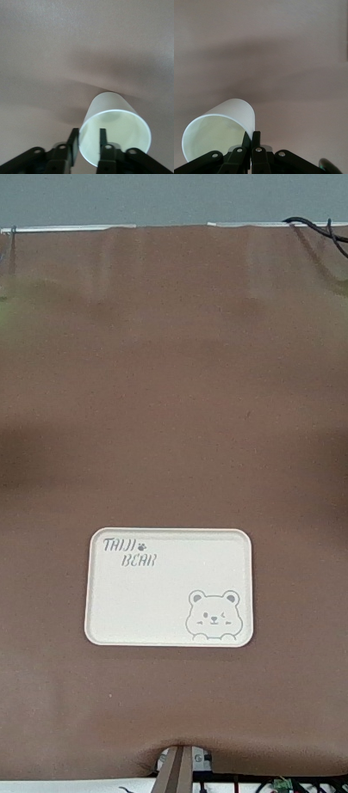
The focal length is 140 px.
Operator: Hey, is the cup near (x=115, y=123) within 30 millimeters of your fingertips right now?
A: Yes B: No
Robot: B: No
